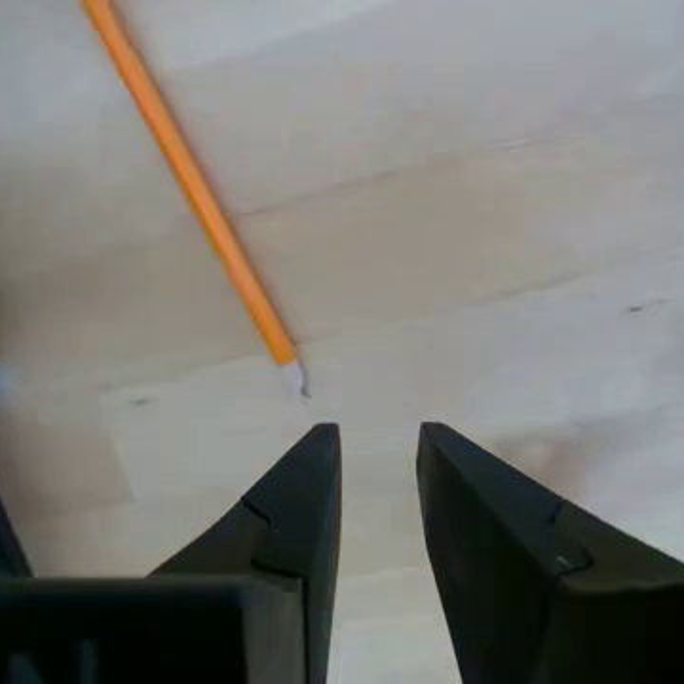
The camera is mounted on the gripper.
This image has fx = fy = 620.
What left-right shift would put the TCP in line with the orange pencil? 7.4 cm left.
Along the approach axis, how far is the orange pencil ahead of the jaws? 11.5 cm.
